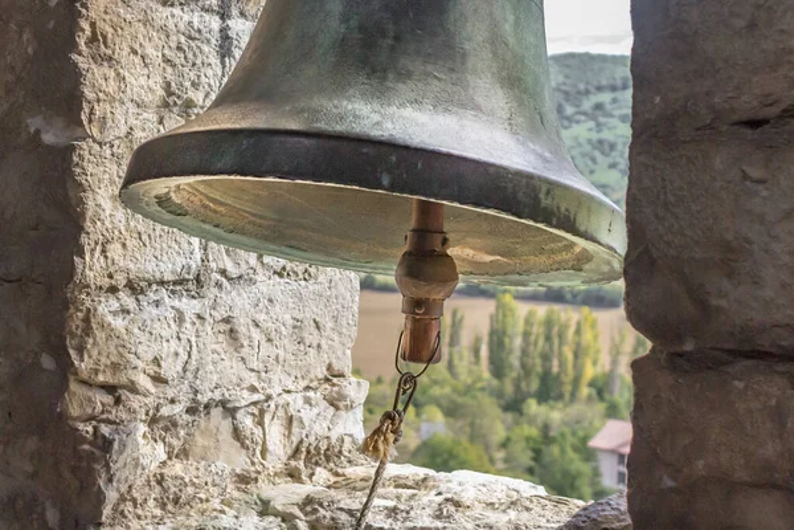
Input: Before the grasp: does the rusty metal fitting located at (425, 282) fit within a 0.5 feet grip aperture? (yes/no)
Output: Yes.
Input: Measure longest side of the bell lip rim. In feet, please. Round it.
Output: 2 feet.
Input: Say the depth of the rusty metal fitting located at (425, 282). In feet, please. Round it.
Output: 6 feet.
